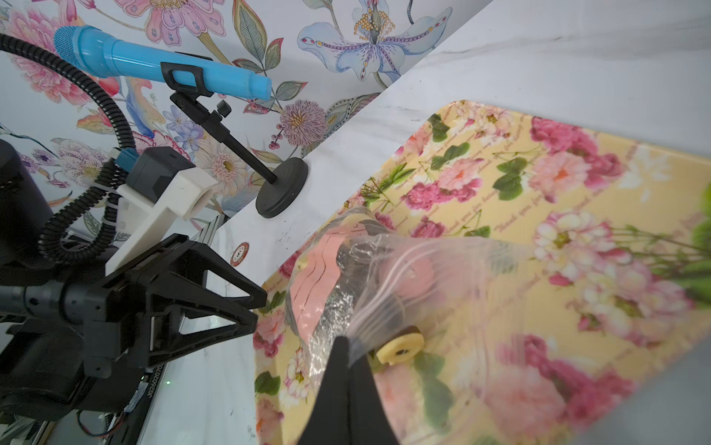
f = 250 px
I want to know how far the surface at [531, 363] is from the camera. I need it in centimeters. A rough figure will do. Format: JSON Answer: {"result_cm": 12}
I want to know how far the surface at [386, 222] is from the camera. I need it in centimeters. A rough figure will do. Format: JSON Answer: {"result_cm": 23}
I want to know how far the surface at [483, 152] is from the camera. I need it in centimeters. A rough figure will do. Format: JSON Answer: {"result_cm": 20}
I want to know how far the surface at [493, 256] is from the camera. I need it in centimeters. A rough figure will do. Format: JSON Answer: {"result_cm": 15}
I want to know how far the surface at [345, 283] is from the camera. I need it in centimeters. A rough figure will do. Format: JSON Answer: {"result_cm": 14}
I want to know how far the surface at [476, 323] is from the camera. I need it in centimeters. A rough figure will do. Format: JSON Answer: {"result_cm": 14}
